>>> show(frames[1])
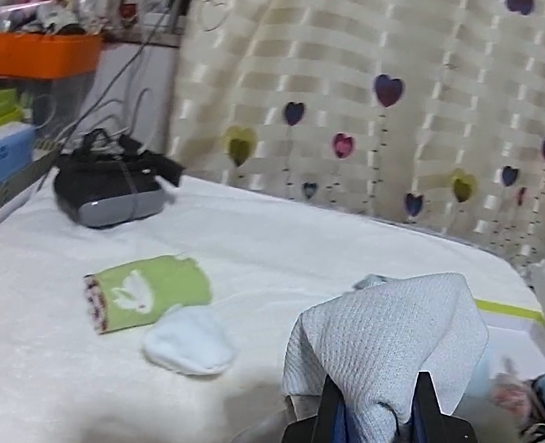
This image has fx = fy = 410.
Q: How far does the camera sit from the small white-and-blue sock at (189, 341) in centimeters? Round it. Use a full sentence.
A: Along the camera's viewing axis, the small white-and-blue sock at (189, 341) is 28 cm out.
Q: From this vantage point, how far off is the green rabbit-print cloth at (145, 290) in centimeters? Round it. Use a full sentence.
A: The green rabbit-print cloth at (145, 290) lies at roughly 34 cm from the camera.
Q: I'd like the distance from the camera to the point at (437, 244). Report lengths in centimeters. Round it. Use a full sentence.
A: Looking through the camera, the point at (437, 244) is about 62 cm away.
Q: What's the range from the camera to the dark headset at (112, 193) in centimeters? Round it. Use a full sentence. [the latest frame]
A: The distance from the camera to the dark headset at (112, 193) comes out to 46 cm.
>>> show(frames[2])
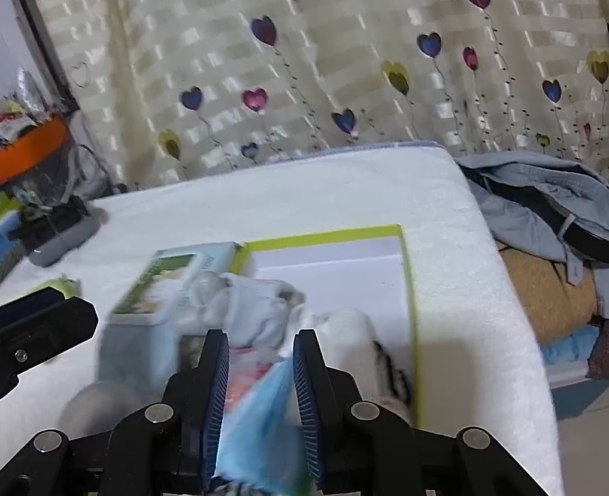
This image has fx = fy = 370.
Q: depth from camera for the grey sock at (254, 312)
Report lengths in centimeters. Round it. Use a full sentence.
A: The grey sock at (254, 312) appears at a camera distance of 25 cm.
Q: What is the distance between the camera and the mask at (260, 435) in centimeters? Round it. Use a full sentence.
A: Looking through the camera, the mask at (260, 435) is about 18 cm away.
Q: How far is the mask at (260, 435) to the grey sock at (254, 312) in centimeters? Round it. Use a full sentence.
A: The mask at (260, 435) and the grey sock at (254, 312) are 9 cm apart.
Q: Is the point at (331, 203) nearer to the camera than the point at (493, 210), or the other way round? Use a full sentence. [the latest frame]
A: Between the point at (493, 210) and the point at (331, 203), the one more in the foreground is the point at (331, 203).
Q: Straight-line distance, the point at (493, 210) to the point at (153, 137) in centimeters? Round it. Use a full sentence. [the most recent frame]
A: In the real scene, the point at (493, 210) and the point at (153, 137) are separated by 67 cm, point to point.
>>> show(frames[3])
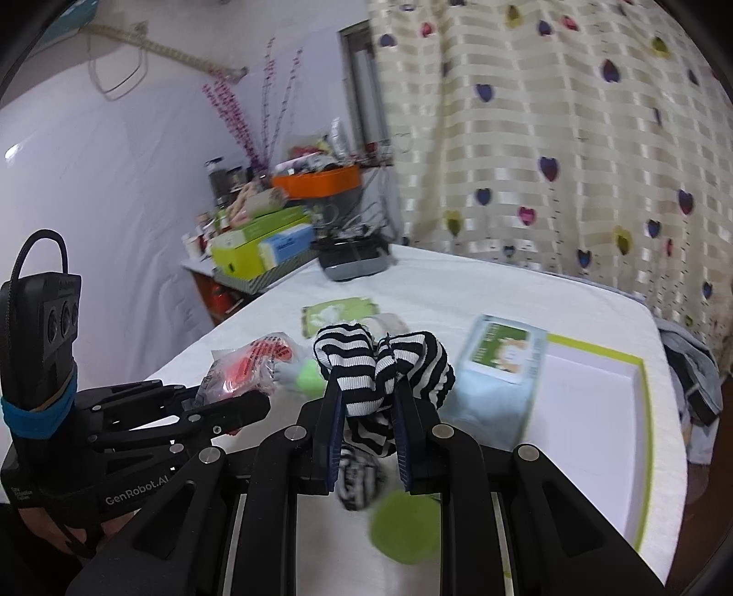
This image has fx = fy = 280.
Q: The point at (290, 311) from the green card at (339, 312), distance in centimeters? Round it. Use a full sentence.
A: Measured in 3D, the distance from the point at (290, 311) to the green card at (339, 312) is 13 cm.
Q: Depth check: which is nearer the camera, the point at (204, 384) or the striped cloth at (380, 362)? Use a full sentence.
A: Looking at the point at (204, 384) and the striped cloth at (380, 362), the camera sits closer to the striped cloth at (380, 362).
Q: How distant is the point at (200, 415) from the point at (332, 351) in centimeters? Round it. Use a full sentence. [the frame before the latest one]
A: Going straight from the point at (332, 351) to the point at (200, 415) covers 15 cm.
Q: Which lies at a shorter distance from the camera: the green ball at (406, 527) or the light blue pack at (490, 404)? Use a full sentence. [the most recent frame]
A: Comparing the green ball at (406, 527) with the light blue pack at (490, 404), the nearer to the camera is the green ball.
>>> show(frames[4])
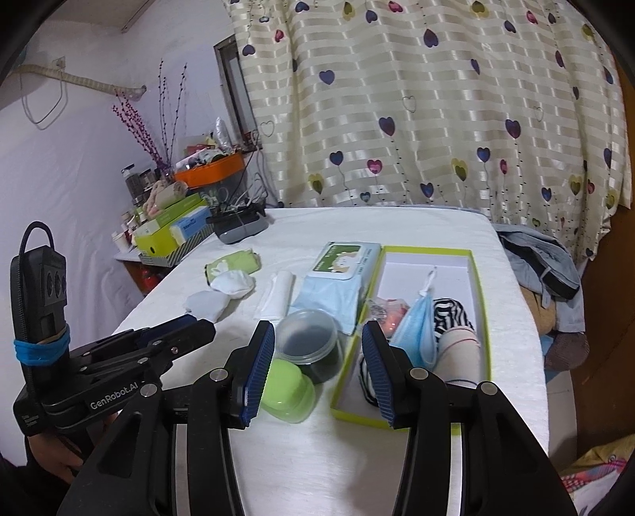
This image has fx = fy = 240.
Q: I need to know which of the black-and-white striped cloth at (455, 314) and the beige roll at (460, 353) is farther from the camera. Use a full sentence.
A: Out of the black-and-white striped cloth at (455, 314) and the beige roll at (460, 353), the one further from the camera is the black-and-white striped cloth.
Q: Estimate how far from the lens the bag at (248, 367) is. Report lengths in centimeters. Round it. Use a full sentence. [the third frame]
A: From where the picture was taken, the bag at (248, 367) is about 15 cm away.
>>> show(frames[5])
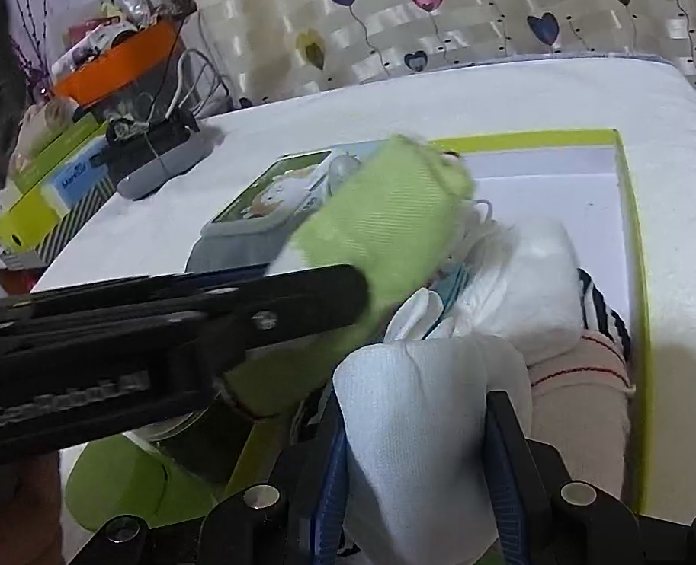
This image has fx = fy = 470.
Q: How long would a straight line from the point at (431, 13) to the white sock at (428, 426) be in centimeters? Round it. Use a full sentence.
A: The real-world distance between the point at (431, 13) and the white sock at (428, 426) is approximately 68 cm.
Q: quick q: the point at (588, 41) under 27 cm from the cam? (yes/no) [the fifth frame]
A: no
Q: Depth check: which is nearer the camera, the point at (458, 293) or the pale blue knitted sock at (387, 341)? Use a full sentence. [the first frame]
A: Out of the point at (458, 293) and the pale blue knitted sock at (387, 341), closest to the camera is the pale blue knitted sock at (387, 341).
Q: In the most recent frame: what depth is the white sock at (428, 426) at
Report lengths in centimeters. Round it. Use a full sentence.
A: Judging by eye, the white sock at (428, 426) is 10 cm from the camera.
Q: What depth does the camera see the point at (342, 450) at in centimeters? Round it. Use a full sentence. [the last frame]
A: In camera coordinates, the point at (342, 450) has a depth of 10 cm.
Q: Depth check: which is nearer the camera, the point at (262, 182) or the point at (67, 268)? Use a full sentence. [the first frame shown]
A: Of the point at (262, 182) and the point at (67, 268), the lower depth value goes to the point at (67, 268).
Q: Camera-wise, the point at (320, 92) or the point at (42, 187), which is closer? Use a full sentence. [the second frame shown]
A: Between the point at (320, 92) and the point at (42, 187), the lens is nearest to the point at (320, 92).
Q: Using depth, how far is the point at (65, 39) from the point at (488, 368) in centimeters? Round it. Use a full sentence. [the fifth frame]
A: A straight line from the point at (65, 39) to the point at (488, 368) would be 108 cm long.
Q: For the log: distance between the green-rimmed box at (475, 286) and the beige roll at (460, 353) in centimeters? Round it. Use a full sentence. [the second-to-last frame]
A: In the real scene, the green-rimmed box at (475, 286) and the beige roll at (460, 353) are separated by 15 cm, point to point.
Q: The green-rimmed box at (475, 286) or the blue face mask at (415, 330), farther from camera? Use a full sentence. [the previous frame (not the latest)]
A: Between the green-rimmed box at (475, 286) and the blue face mask at (415, 330), the greater distance from the camera belongs to the green-rimmed box.
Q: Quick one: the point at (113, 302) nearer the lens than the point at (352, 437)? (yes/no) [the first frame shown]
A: no
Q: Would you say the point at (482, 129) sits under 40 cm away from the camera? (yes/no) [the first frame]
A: no
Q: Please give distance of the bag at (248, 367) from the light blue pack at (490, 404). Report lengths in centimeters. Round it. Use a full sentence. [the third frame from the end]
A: Taking depth into account, the bag at (248, 367) and the light blue pack at (490, 404) are 20 cm apart.
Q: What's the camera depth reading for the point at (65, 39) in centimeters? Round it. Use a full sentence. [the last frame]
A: From the lens, the point at (65, 39) is about 78 cm away.
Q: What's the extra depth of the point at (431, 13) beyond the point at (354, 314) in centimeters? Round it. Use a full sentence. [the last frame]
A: With the point at (354, 314) set to zero depth, the point at (431, 13) sits at 47 cm.
